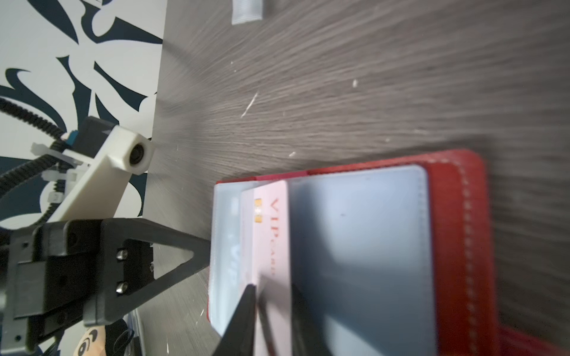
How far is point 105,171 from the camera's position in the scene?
14.7 cm

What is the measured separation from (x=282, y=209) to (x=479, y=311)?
6.1cm

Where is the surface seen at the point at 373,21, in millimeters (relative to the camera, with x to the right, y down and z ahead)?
(38, -58, 78)

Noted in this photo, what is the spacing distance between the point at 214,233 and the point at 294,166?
7.8cm

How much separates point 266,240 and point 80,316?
14.4 cm

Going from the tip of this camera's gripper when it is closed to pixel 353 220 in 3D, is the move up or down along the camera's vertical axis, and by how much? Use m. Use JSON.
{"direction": "up", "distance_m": 0.037}

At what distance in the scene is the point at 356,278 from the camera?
0.068m

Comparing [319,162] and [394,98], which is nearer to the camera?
[394,98]

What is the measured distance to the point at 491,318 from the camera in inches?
1.95

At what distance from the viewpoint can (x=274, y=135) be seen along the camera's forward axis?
0.120 metres

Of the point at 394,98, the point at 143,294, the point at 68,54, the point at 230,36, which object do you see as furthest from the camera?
the point at 68,54

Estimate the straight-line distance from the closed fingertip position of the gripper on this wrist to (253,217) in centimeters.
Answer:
3.6

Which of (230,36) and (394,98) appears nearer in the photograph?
(394,98)

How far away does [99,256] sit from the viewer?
0.131m

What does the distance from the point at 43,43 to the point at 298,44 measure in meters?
0.664

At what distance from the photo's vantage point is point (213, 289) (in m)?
0.137

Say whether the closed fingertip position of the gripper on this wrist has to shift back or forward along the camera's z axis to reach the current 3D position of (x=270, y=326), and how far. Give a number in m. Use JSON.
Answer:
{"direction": "back", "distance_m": 0.018}

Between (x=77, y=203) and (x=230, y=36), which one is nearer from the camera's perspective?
(x=77, y=203)

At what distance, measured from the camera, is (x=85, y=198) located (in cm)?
13.9

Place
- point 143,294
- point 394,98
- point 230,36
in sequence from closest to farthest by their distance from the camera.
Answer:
point 394,98 → point 143,294 → point 230,36

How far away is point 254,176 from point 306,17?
0.292 ft

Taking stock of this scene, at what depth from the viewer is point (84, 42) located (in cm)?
48.0

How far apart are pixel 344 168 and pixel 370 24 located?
54mm

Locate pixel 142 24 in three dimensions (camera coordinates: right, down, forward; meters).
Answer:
(-0.361, -0.384, 0.532)

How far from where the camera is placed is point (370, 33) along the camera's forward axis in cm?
7.9

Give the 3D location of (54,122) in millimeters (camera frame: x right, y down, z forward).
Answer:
(-521, -124, 465)

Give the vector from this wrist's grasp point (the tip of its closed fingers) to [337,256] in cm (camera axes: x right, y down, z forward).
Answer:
(2.1, -2.4, -2.2)
